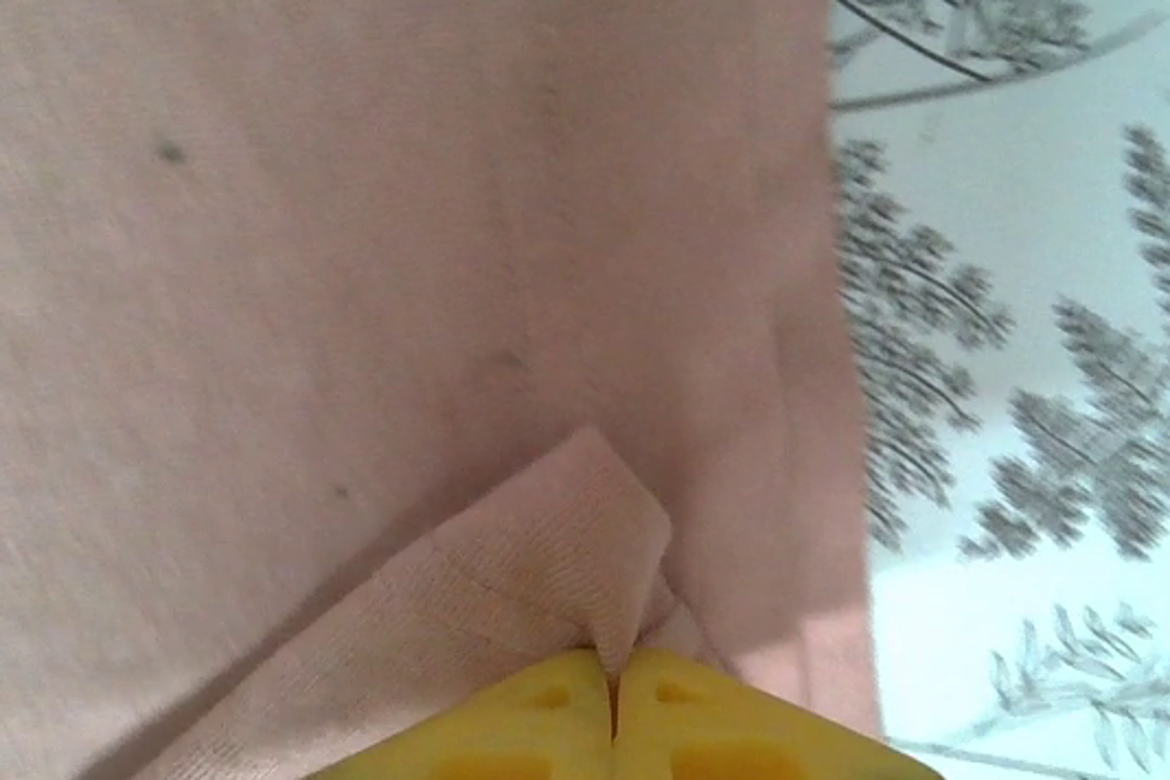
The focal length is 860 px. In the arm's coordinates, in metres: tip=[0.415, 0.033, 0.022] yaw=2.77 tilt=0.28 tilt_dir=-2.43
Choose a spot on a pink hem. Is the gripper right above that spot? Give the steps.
Pink hem: at (551, 544)
Going straight down, the gripper lands at: (599, 651)
Error right in the picture ~ -0.007 m
Error up in the picture ~ 0.017 m
Picture right, in the arm's axes = (cos(yaw), sin(yaw)) = (cos(2.77), sin(2.77)) = (-0.932, 0.363)
Picture up, in the arm's axes = (-sin(yaw), cos(yaw)) = (-0.363, -0.932)
Move = error right * picture right + error up * picture up = -0.007 * (-0.932, 0.363) + 0.017 * (-0.363, -0.932) = (0.000, -0.018) m
Goal = tip + move = (0.415, 0.033) + (0.000, -0.018) = (0.415, 0.015) m
Distance to move = sqrt(0.000**2 + (-0.018)**2) = 0.018 m
Lined up (within 0.02 m)? 0.018 < 0.02, so yes
